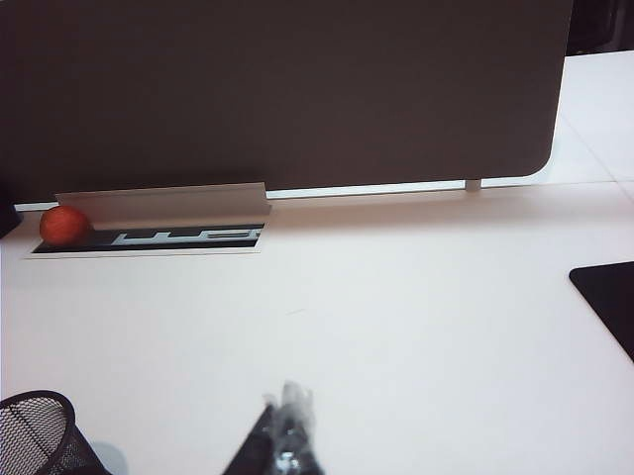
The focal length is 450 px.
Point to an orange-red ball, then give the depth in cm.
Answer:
[64, 224], 71.0 cm

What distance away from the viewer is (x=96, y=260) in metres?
0.674

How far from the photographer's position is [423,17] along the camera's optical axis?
56.2 centimetres

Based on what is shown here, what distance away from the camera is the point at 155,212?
74.9 centimetres

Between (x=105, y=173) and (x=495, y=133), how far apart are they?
24.52 inches

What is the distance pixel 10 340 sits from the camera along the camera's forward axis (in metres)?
0.544

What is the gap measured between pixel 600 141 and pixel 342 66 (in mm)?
496

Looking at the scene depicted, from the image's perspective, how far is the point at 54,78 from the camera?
0.671 metres

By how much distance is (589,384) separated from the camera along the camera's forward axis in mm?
395

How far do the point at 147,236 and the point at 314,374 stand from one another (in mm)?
411

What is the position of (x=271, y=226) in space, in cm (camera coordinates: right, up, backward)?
(-7.8, 1.5, -69.2)

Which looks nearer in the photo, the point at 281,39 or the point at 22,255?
the point at 281,39

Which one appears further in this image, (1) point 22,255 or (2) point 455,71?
(1) point 22,255

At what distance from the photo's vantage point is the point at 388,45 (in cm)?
58.5

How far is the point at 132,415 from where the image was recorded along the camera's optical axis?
0.430 meters

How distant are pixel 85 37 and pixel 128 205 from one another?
10.10 inches

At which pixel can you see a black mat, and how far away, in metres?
(609, 298), 0.475 metres

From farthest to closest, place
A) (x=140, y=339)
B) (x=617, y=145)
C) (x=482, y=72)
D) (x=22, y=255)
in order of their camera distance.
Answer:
(x=617, y=145) > (x=22, y=255) > (x=482, y=72) > (x=140, y=339)

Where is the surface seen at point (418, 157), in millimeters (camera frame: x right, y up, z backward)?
(143, 117, -674)
